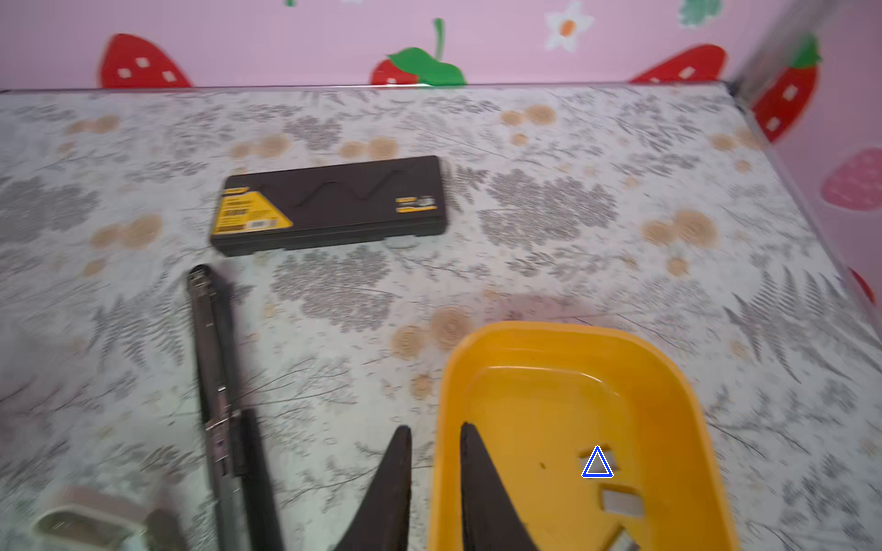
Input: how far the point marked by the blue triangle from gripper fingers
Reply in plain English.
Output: Distance is 203mm.
